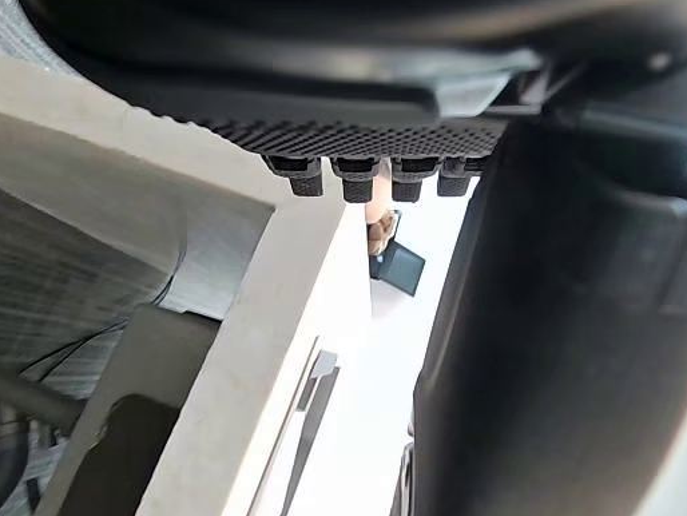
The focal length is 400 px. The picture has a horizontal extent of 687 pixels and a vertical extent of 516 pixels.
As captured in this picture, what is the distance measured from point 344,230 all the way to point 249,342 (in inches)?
4.48

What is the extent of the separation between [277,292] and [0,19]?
0.868m

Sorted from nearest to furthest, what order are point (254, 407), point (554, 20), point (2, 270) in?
point (554, 20) → point (254, 407) → point (2, 270)

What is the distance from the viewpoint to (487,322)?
5.5cm

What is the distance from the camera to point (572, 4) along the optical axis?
0.132 ft

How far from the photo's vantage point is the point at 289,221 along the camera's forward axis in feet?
1.015

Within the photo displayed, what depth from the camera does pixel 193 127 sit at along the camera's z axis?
1.098ft

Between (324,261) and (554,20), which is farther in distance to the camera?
(324,261)

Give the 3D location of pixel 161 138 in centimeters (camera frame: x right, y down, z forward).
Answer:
(-14.5, -9.6, 33.3)

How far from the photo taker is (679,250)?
0.134ft

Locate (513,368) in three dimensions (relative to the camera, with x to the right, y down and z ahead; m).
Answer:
(0.023, 0.015, 0.052)

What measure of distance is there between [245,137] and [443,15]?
4.6 centimetres

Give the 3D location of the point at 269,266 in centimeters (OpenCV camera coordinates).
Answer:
(-5.4, 0.7, 30.1)

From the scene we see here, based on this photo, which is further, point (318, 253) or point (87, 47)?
point (318, 253)

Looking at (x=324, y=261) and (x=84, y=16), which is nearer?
(x=84, y=16)

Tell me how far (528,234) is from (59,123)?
15.72 inches

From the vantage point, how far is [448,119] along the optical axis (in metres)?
0.057

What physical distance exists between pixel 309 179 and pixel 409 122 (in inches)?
3.12

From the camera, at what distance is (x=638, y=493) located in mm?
50

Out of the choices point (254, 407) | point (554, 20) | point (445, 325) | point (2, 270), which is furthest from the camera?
point (2, 270)

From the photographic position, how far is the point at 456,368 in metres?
0.060

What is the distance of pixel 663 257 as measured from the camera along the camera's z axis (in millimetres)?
41
